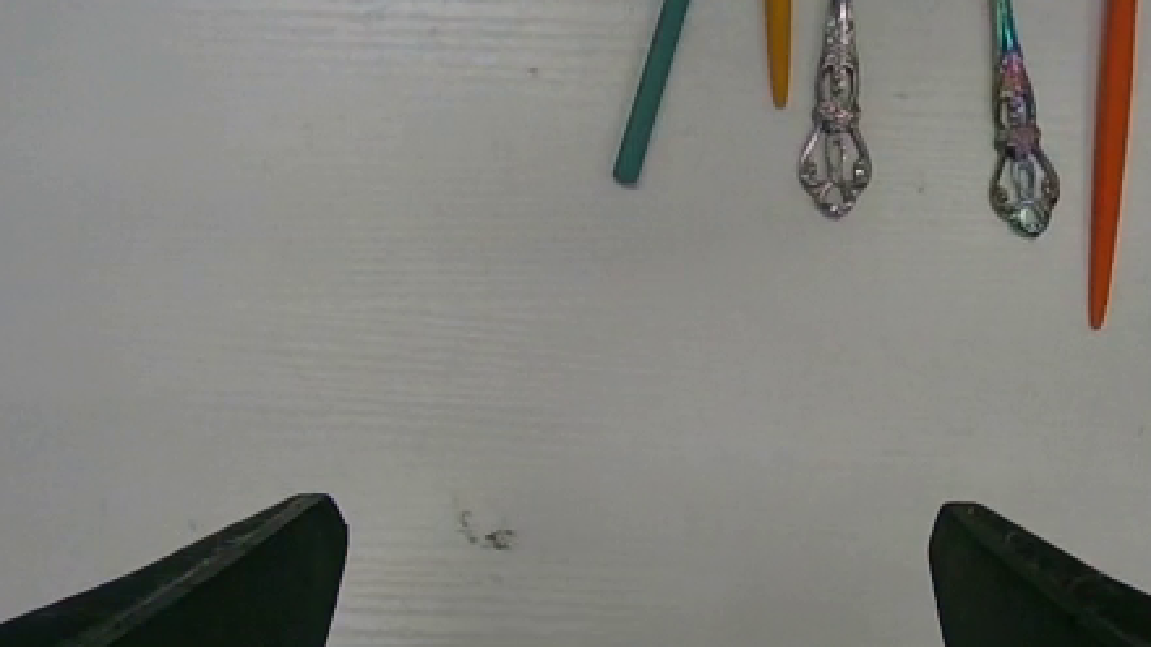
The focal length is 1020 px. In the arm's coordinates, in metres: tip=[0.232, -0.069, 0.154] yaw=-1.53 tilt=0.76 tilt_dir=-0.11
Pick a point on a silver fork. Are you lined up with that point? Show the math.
Silver fork: at (836, 24)
Where the gripper would land if it went straight down: (583, 399)
Error right in the picture ≈ 0.069 m
Error up in the picture ≈ 0.102 m
Picture right, in the arm's axes = (cos(yaw), sin(yaw)) = (cos(-1.53), sin(-1.53)) = (0.041, -0.999)
Picture up, in the arm's axes = (-sin(yaw), cos(yaw)) = (0.999, 0.041)
Move = error right × picture right + error up × picture up = 0.069 × (0.041, -0.999) + 0.102 × (0.999, 0.041) = (0.105, -0.065) m
Goal = tip + move = (0.232, -0.069) + (0.105, -0.065) = (0.337, -0.134) m
Distance to move = √(0.105² + (-0.065)²) = 0.123 m
Lined up (within 0.02 m)? 0.123 ≥ 0.02, so no
